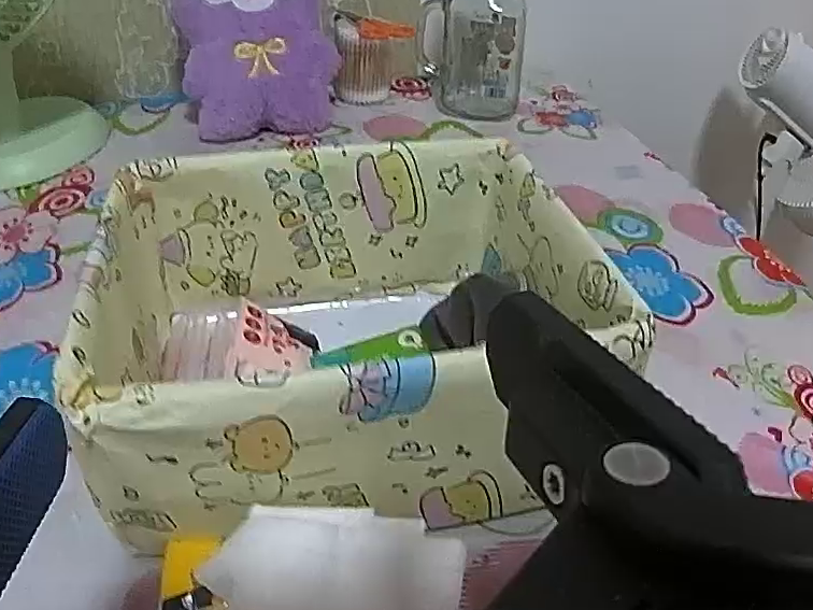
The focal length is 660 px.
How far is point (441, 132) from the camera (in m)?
0.571
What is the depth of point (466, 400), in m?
0.193
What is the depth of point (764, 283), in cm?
37.1
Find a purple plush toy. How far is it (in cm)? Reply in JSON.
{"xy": [261, 62], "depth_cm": 54.0}
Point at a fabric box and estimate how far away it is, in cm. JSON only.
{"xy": [404, 437], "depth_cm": 19.9}
